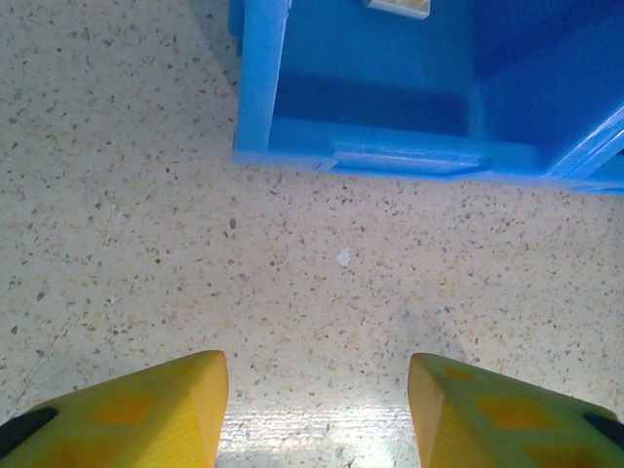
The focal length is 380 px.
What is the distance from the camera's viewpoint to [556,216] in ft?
0.808

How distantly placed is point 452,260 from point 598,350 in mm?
130

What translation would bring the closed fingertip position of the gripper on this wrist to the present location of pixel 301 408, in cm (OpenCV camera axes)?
(-0.7, 6.1, 11.4)

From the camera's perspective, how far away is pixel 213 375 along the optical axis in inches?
3.23

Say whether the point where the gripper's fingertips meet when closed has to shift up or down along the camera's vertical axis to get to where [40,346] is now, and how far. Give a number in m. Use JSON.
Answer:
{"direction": "down", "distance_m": 0.019}

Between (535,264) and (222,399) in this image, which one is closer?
(222,399)

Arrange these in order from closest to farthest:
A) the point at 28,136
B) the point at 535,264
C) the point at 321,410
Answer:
the point at 28,136
the point at 321,410
the point at 535,264

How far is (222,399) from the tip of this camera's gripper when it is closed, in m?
0.023

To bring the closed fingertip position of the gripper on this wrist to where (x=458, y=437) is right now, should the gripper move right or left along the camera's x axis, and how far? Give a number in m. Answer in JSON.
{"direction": "right", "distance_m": 0.023}

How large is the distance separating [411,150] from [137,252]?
13.8 cm

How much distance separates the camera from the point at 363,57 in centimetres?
20.9

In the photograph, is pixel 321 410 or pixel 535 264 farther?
pixel 535 264

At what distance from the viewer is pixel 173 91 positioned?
0.620ft

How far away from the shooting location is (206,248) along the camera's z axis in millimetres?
194

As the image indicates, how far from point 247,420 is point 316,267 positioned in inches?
3.50

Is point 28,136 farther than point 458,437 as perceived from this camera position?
Yes

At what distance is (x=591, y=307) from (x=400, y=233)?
0.151 m

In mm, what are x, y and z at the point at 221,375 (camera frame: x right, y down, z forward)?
(-21, 34, 89)

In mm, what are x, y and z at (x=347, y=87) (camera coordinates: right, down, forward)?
(20, -80, 207)

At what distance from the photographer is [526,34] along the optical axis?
0.180 metres

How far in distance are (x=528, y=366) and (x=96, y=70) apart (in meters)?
0.300

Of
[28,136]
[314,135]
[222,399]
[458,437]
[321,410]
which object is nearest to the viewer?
[458,437]

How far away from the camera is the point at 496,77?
20.0 centimetres

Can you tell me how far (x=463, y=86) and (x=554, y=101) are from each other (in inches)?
2.62

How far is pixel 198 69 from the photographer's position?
7.54 inches

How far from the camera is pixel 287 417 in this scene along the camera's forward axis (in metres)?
0.205

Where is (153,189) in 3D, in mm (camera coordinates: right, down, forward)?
(-78, -22, 187)
